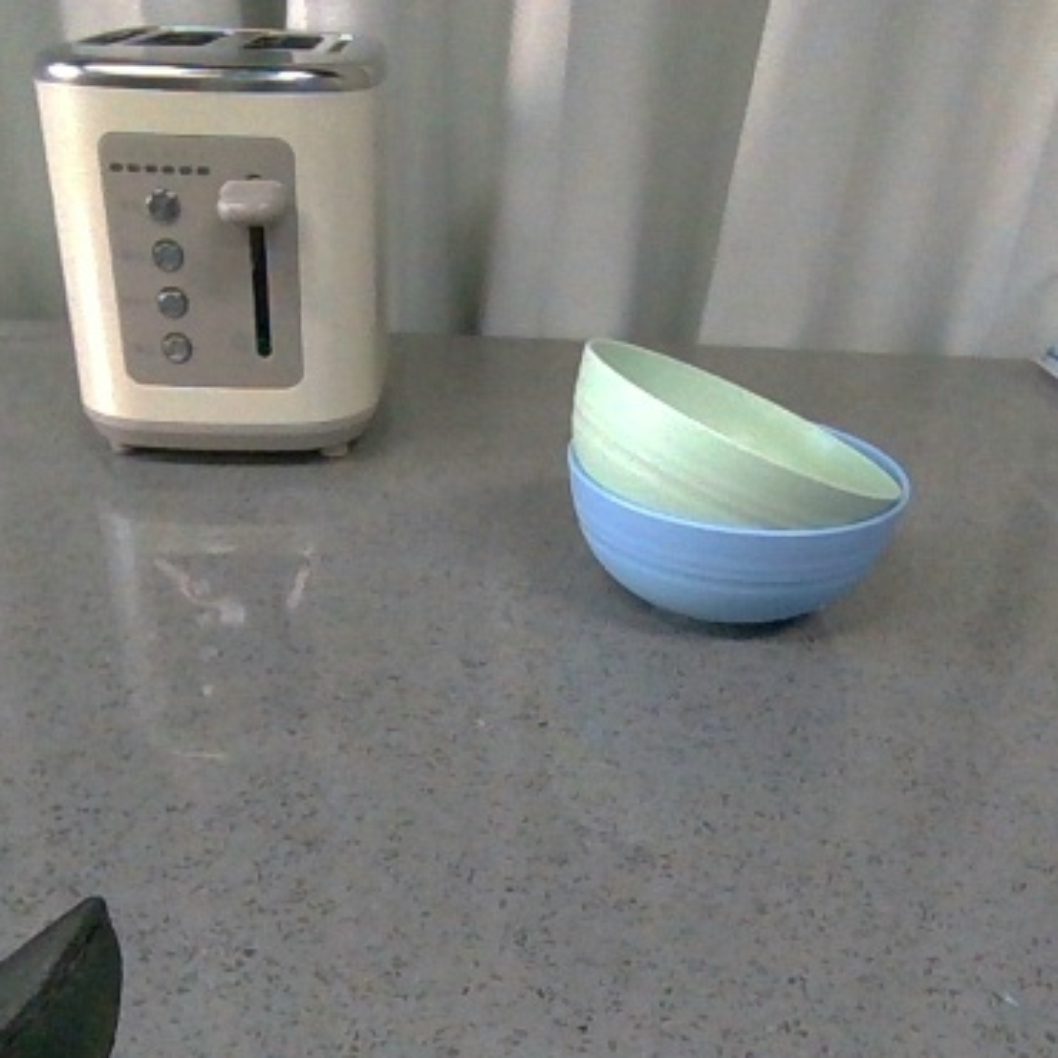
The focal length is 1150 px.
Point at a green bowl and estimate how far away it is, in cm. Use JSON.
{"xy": [686, 442], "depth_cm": 39.6}
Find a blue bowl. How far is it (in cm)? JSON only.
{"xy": [718, 572], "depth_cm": 41.3}
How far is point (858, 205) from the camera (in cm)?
76.3
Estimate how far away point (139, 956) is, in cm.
29.5
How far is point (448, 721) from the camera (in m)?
0.392
